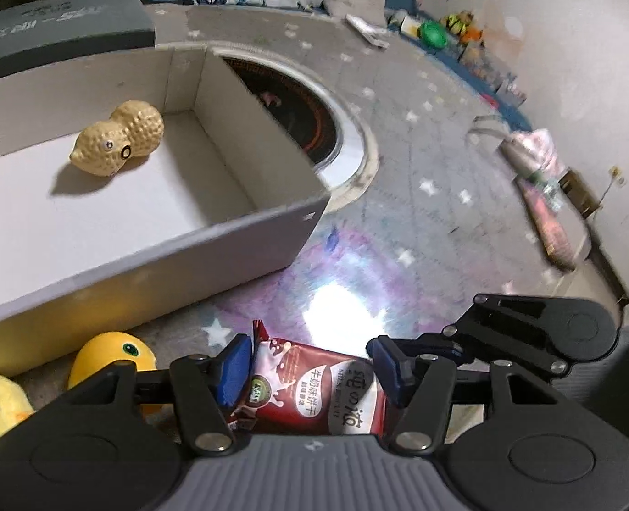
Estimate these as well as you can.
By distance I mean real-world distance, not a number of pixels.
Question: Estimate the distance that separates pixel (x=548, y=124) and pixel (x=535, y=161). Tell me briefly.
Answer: It's about 94 inches.

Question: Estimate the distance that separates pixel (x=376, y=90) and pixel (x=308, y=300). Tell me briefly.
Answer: It's about 14 inches.

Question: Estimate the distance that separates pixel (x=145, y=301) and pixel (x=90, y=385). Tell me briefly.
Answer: It's about 3 inches.

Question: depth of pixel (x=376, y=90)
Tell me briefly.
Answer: Roughly 17 inches.

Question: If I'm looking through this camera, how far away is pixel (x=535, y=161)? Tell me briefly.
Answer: Depth: 19 inches.

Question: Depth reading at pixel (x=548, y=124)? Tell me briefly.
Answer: It's 83 inches away.

